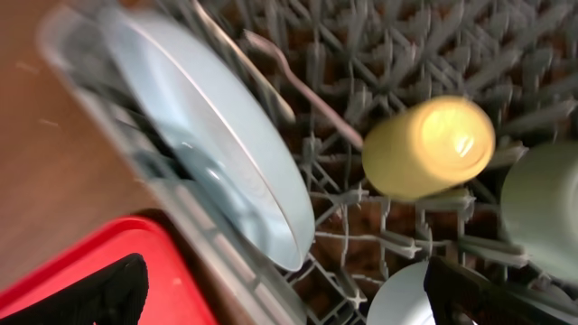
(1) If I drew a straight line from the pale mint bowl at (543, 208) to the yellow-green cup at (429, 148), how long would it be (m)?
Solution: 0.106
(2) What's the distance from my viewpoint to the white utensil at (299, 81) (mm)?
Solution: 286
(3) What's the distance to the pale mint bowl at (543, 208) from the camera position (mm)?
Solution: 210
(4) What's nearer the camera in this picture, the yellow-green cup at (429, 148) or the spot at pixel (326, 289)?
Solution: yellow-green cup at (429, 148)
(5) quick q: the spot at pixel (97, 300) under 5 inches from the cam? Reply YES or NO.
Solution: YES
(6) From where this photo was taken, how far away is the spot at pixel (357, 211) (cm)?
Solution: 29.0
